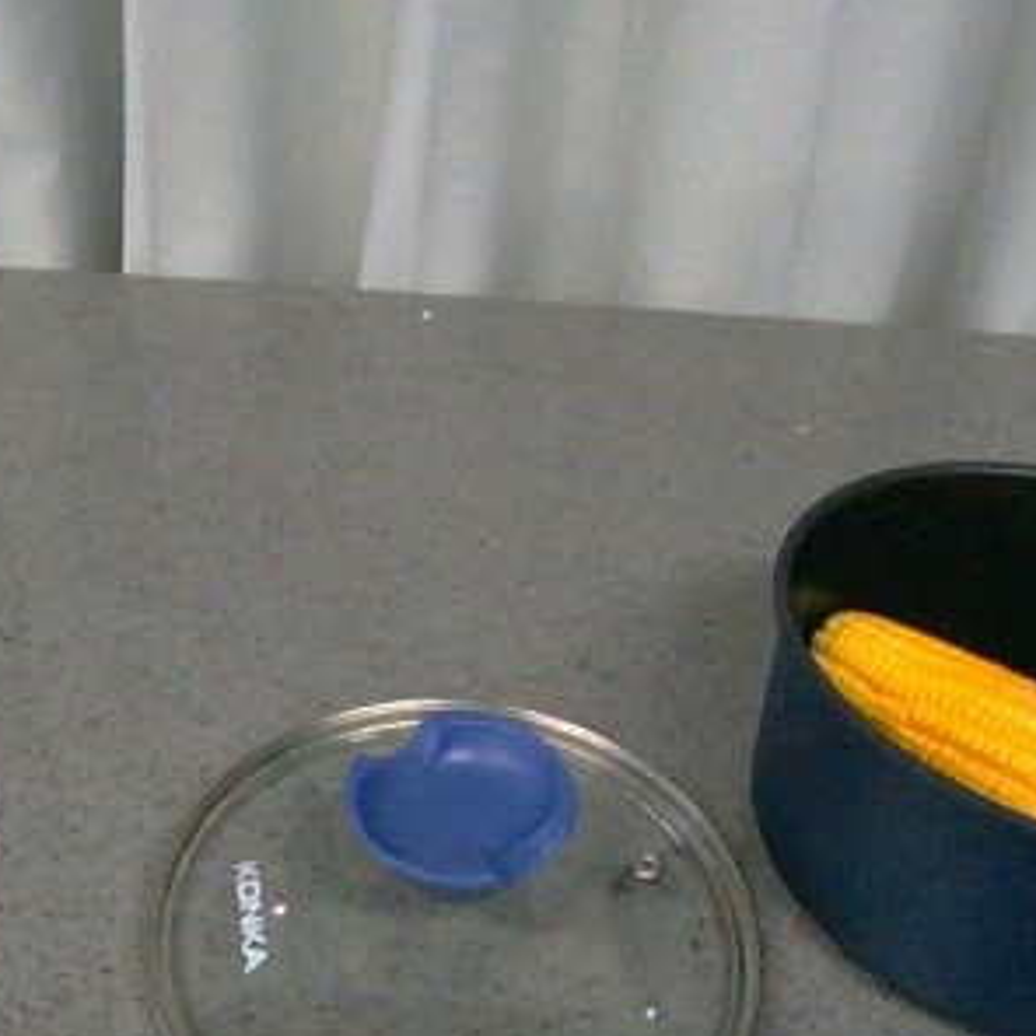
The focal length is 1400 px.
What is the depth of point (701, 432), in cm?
63.1
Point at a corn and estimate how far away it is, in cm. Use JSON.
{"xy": [1006, 733], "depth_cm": 36.7}
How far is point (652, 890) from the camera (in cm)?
40.1
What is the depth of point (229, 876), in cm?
40.4
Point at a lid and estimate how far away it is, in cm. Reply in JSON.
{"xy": [453, 957], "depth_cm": 38.1}
